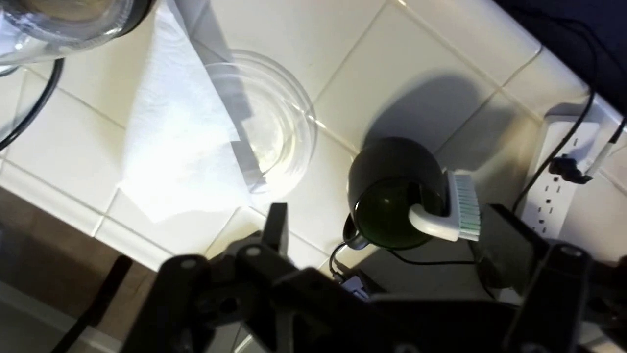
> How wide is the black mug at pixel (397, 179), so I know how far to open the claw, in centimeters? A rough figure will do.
It's about 10 centimeters across.
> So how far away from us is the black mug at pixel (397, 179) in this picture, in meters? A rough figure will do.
The depth is 0.34 meters.
